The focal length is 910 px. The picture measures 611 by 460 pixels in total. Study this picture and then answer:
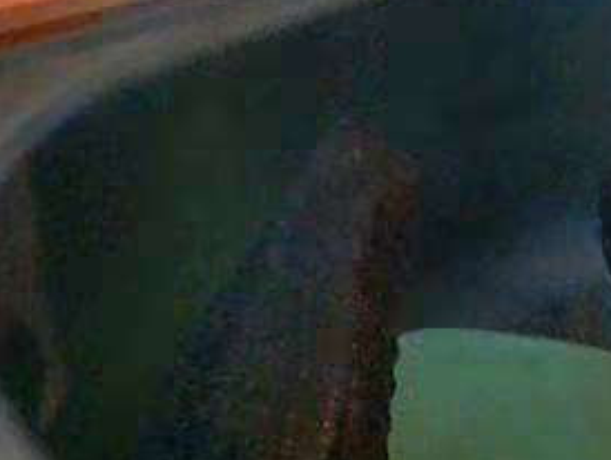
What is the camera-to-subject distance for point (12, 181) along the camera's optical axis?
0.749 feet

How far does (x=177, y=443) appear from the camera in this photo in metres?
0.066

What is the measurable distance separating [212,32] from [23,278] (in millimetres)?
107

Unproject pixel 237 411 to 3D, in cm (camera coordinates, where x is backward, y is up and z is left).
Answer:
(-6.5, -1.2, 0.4)

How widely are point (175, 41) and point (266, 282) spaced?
0.741 ft

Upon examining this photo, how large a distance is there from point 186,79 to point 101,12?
46mm

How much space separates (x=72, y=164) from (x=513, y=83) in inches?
7.77

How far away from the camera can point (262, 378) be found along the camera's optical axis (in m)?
0.066

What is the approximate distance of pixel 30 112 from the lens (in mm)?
247

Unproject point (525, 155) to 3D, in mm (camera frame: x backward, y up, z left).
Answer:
(-388, 32, -97)

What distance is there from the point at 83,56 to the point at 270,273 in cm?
21.8

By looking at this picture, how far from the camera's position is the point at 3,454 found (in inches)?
5.83

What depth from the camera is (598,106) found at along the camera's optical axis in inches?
15.01

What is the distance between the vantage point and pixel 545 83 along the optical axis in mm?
376

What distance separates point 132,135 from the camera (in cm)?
26.9

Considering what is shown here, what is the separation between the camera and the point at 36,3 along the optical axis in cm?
30.7

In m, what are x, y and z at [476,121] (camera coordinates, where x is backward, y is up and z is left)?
(-0.371, 0.045, -0.072)

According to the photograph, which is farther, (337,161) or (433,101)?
(433,101)
